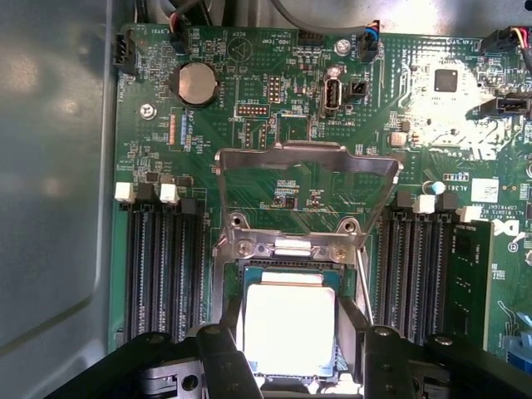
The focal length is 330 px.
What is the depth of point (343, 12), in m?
0.17
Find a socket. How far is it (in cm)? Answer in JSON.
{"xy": [278, 264], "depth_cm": 15.9}
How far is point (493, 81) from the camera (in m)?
0.16
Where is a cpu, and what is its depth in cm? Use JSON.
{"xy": [289, 328], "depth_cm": 15.6}
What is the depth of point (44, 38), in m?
0.11
